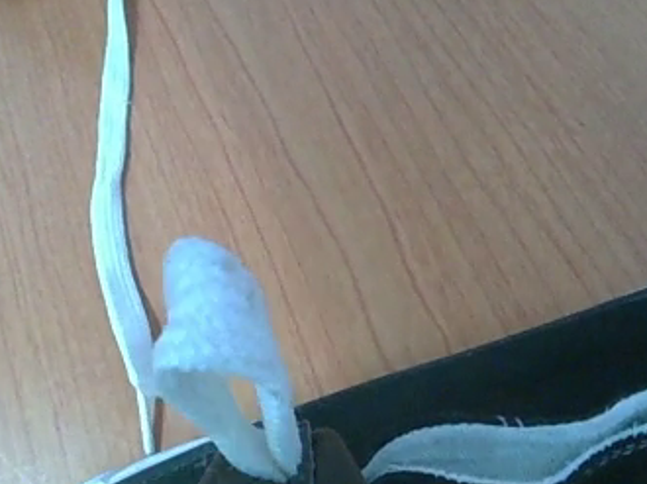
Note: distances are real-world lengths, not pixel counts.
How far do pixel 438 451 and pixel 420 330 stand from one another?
0.072 m

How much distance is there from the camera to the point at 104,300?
0.756 ft

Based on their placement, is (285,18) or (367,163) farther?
(285,18)

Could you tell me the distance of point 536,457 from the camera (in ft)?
0.469

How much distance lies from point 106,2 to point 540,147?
0.167m

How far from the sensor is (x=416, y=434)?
13.9 cm

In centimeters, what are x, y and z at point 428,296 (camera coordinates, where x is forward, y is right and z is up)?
(21.3, 2.8, -1.5)

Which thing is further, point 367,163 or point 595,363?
point 367,163

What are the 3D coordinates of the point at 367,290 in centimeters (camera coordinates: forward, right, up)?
(21.7, 1.2, -1.3)

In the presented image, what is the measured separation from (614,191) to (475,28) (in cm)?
7.0

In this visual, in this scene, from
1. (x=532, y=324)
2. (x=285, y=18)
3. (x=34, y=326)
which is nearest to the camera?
(x=532, y=324)

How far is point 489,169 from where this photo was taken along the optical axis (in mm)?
225

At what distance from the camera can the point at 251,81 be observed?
25.4cm

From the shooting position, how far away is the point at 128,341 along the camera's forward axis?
221 mm

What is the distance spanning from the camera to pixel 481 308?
209 mm

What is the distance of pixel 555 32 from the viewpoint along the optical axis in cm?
24.0

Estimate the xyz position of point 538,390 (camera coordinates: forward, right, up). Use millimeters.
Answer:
(159, 43, -30)

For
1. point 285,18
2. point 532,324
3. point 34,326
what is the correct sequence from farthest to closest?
point 285,18 → point 34,326 → point 532,324

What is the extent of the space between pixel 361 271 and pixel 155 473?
78mm

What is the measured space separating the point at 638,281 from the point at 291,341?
0.093 meters

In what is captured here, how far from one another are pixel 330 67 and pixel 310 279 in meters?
0.074

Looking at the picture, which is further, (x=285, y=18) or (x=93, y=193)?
(x=285, y=18)

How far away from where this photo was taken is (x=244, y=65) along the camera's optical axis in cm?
25.7
